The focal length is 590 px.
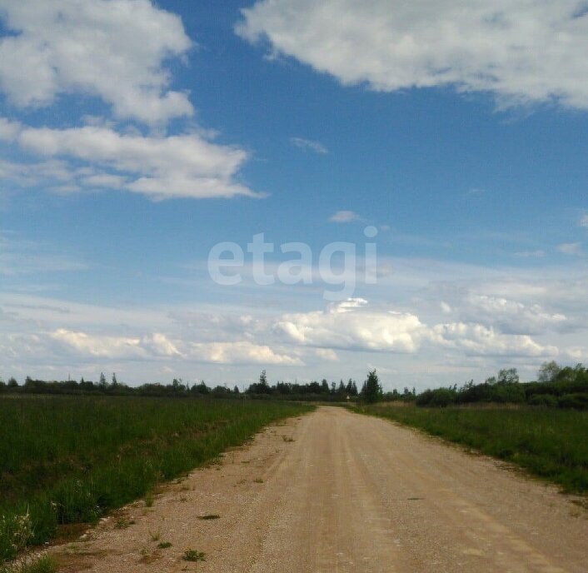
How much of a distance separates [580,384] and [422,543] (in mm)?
53165

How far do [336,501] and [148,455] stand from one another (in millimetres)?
8187

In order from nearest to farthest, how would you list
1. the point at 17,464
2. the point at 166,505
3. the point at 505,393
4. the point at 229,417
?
the point at 166,505 < the point at 17,464 < the point at 229,417 < the point at 505,393

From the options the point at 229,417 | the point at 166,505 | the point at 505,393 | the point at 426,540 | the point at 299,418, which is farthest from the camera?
the point at 505,393

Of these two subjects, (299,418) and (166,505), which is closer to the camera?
(166,505)

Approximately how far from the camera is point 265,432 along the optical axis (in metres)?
25.2

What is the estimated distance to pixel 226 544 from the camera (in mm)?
7328

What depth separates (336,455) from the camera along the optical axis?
16188 mm

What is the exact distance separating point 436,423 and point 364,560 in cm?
2201

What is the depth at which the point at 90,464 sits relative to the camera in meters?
15.2

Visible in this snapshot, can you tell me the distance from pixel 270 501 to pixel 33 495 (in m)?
4.95

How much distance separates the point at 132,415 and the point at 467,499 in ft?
50.2

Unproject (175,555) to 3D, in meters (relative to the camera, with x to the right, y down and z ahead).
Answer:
(-1.37, 3.11, 6.86)

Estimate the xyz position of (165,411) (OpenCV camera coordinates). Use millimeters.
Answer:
(-5665, 5518, 26141)

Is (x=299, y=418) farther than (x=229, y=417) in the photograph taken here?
Yes

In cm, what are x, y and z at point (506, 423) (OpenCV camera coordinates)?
(797, 513, 2225)

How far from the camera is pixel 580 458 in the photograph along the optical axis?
13789 mm

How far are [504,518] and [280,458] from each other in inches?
322

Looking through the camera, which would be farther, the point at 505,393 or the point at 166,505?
the point at 505,393

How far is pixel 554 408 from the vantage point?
4103 centimetres

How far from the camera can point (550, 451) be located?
50.3ft

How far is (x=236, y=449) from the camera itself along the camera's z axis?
731 inches

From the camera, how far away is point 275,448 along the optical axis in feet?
60.7
